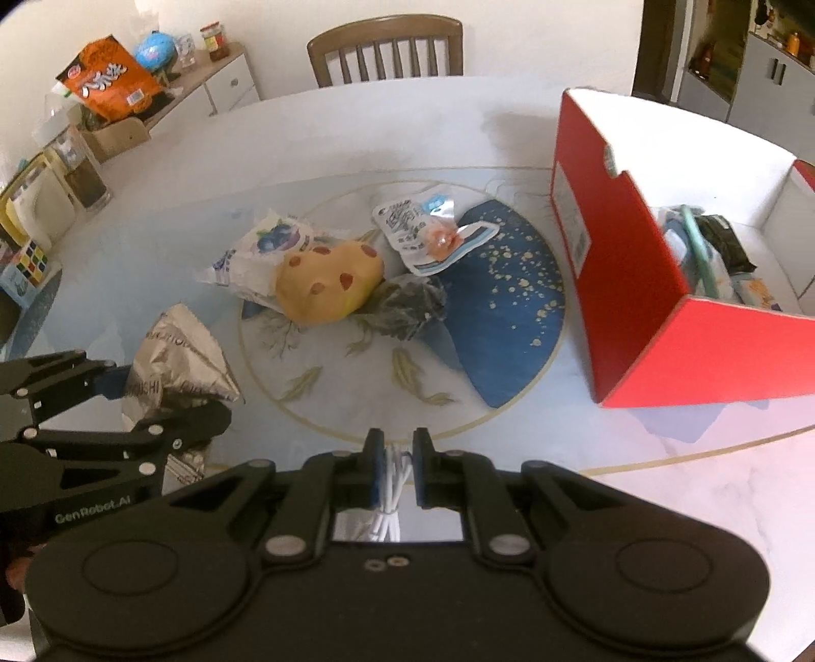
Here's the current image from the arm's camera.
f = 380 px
Answer farther or closer: relative to the camera, which way must the blueberry packet at column 260, row 250 move to reach the open red box at column 636, row 305? Return JSON. -> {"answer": "closer"}
Moving the open red box at column 636, row 305 toward the white snack packet at column 418, row 229: is that a move to the left or to the right in this view? Return JSON. -> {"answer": "left"}
Would the blueberry packet at column 260, row 250 have to shift to the right or to the left to be centred horizontally in the shot? Return JSON. -> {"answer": "right"}
